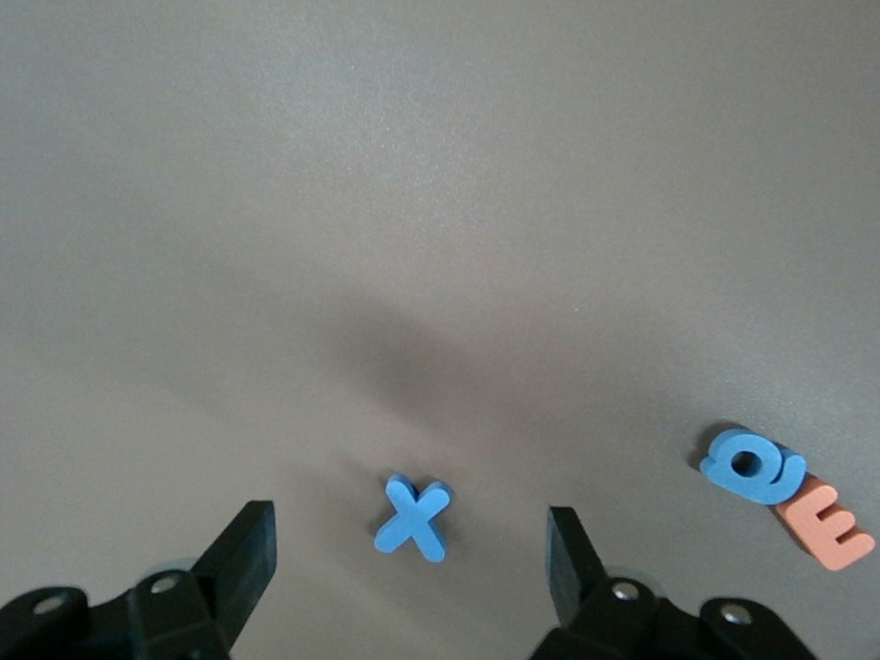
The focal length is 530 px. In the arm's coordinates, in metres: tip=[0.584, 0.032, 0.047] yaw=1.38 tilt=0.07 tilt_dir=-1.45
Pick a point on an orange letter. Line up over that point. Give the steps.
Orange letter: pixel (822, 525)
Going straight down, the gripper lands at: (428, 473)
Error right in the image ~ 0.151 m
Error up in the image ~ -0.017 m
Image right, in the arm's axes = (cos(yaw), sin(yaw)) = (cos(1.38), sin(1.38)) = (0.190, 0.982)
Image up, in the arm's axes = (-sin(yaw), cos(yaw)) = (-0.982, 0.190)
Move = error right * image right + error up * image up = 0.151 * (0.190, 0.982) + (-0.017) * (-0.982, 0.190) = (0.045, 0.145) m
Target = tip + move = (0.584, 0.032) + (0.045, 0.145) = (0.629, 0.177) m
Distance to move = sqrt(0.045**2 + 0.145**2) = 0.152 m
Lined up before moving (within 0.02 m)? 0.152 >= 0.02, so no
